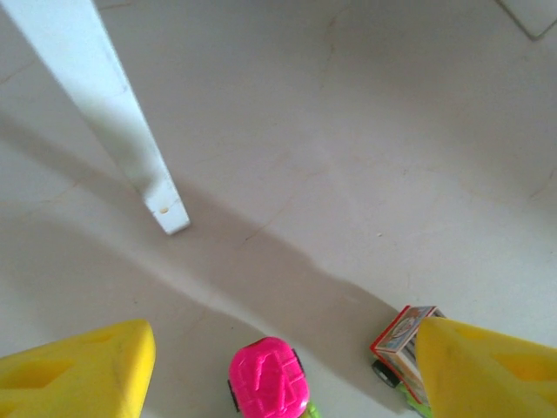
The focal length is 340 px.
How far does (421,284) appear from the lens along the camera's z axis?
17.4 centimetres

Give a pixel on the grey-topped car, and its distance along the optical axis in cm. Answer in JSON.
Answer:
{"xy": [399, 341], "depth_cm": 13.0}

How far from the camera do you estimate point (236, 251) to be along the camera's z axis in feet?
0.545

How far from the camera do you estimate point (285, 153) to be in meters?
0.187

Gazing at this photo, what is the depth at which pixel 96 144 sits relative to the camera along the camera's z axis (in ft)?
0.569

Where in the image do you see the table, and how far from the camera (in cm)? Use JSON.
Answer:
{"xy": [366, 130], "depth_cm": 19.9}

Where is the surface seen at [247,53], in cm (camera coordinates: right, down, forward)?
(-1.9, -9.3, 20.5)

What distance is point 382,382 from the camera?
0.156 meters

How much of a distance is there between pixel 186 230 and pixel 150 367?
0.081m

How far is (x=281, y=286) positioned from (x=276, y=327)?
19mm

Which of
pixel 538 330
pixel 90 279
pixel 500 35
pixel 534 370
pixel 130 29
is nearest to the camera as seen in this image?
pixel 534 370

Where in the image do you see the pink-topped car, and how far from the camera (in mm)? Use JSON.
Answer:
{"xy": [268, 375], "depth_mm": 120}

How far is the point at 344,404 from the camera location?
151 millimetres

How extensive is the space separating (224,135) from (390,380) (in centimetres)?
14.3

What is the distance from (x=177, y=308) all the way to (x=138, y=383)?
0.069 metres

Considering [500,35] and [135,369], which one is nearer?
[135,369]

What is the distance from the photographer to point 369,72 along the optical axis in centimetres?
21.3

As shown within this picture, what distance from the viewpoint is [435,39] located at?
0.230m

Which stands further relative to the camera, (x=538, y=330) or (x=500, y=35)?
(x=500, y=35)

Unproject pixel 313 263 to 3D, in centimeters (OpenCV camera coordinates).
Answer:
(1.7, 2.7, 17.0)
